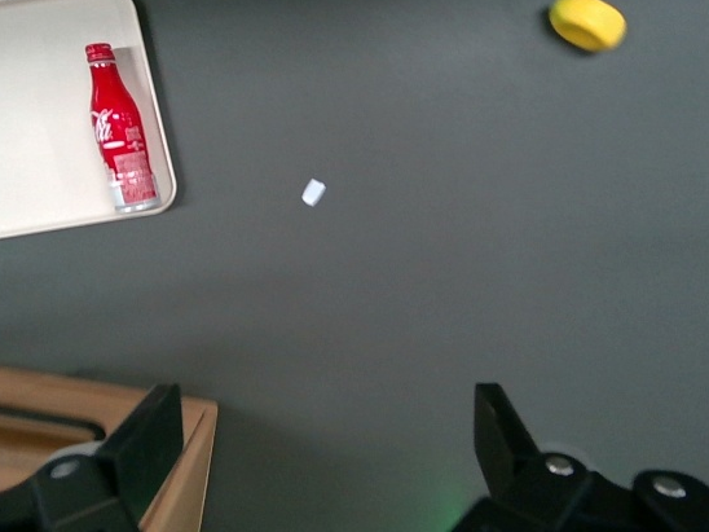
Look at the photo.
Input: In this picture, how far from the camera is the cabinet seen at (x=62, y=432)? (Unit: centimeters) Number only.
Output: 55.0
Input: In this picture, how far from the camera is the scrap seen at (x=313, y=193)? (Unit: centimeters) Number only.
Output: 62.1
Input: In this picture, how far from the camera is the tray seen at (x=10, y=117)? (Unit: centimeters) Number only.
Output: 58.9
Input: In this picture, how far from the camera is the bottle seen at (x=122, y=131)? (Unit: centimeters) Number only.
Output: 56.1
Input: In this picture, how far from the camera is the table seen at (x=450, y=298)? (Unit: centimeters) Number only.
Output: 65.6
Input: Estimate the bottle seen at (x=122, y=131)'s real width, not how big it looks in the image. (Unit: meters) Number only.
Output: 0.053
